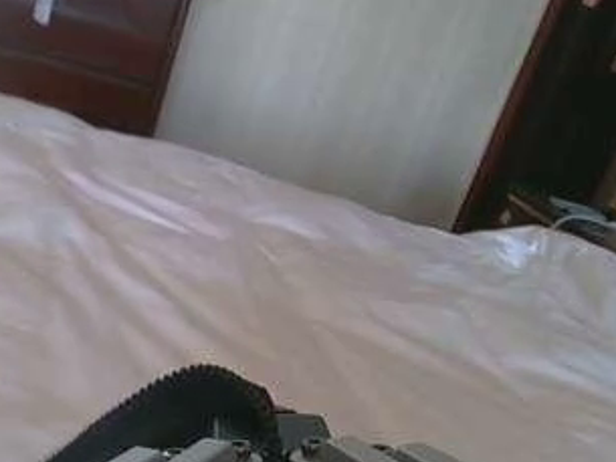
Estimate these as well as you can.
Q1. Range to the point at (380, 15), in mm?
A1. 3467 mm.

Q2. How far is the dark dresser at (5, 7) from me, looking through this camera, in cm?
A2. 259.7 cm.

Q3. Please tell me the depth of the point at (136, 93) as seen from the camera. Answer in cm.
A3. 282.0 cm.

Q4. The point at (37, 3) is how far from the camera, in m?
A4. 2.598 m.

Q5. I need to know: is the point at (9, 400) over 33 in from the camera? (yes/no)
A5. No.

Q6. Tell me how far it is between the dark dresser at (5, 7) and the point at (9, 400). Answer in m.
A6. 2.353 m.

